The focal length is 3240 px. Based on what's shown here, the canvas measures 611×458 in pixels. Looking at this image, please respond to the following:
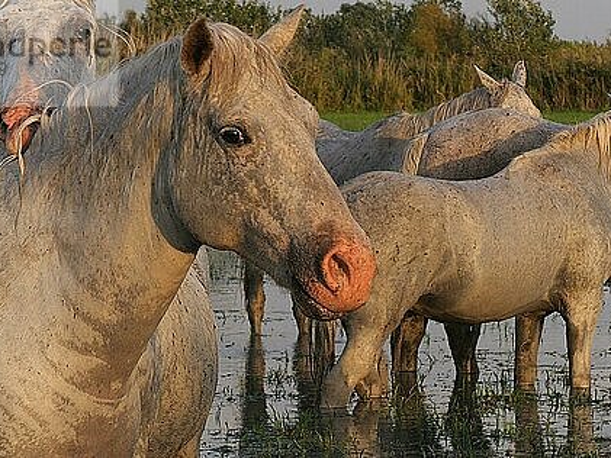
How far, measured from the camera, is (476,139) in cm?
2152

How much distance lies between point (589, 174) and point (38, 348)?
12.3 meters

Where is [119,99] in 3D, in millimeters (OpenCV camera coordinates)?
(-448, -313, 7809)

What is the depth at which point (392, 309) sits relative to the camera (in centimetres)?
1664

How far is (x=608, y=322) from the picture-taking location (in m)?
26.9

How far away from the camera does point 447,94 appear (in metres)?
67.8

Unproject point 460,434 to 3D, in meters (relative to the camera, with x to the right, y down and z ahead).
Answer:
(0.78, 1.03, 16.27)

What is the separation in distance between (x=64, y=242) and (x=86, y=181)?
0.51ft

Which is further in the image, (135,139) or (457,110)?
(457,110)

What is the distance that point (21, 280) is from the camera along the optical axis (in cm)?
779

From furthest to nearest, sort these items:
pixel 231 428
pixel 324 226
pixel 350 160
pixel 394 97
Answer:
1. pixel 394 97
2. pixel 350 160
3. pixel 231 428
4. pixel 324 226

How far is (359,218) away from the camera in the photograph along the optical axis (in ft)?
54.0

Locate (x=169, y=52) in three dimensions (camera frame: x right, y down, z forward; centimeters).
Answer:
(-32, -41, 760)

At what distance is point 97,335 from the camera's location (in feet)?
25.6

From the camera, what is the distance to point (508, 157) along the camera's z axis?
2136 cm

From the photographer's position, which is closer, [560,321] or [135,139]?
[135,139]

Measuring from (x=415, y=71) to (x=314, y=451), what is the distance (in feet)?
173

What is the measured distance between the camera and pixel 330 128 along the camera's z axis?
27.4 meters

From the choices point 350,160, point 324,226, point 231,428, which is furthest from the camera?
point 350,160

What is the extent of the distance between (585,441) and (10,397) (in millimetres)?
8671

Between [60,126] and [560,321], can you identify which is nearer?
[60,126]

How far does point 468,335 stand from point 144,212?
12757 millimetres

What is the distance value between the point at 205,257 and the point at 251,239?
495 centimetres
